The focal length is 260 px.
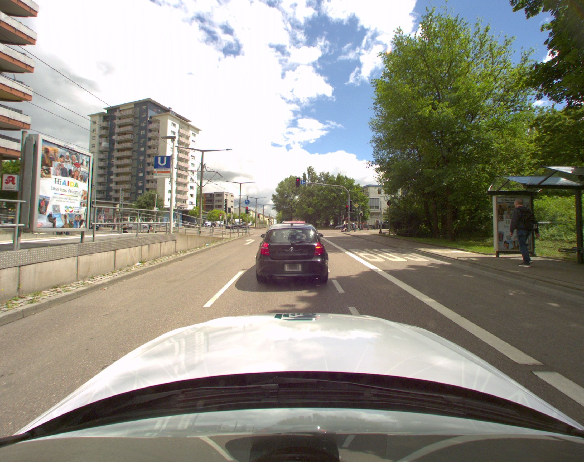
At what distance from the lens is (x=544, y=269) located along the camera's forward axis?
6816mm

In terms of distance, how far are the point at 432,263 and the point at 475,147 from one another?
1097 cm

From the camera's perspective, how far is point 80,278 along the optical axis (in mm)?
5934

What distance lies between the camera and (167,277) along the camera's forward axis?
273 inches

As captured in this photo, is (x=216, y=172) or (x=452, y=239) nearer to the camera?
(x=452, y=239)

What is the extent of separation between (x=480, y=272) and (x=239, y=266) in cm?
717

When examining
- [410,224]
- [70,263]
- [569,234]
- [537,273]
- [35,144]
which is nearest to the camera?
[35,144]

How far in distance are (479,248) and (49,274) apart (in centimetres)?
1484

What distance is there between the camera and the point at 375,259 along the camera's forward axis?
31.7 ft

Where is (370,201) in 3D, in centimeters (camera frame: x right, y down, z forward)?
(1907, -711, 6183)

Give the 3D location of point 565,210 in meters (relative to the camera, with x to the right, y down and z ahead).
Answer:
(14.60, -1.09, 13.56)

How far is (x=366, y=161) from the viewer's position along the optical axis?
16514 millimetres

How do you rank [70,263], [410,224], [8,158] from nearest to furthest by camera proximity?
[70,263] < [410,224] < [8,158]

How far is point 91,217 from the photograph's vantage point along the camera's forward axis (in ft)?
20.6

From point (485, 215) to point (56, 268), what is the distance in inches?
659

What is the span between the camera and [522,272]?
6.34 meters

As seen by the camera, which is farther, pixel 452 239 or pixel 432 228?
pixel 432 228

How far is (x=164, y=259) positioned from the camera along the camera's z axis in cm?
926

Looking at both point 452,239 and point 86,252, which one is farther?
point 452,239

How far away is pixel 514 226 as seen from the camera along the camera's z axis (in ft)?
24.2

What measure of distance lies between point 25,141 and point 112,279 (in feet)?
10.8

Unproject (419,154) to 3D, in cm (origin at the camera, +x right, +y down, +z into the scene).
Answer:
(856, -503, 1681)

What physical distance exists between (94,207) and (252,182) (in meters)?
48.0
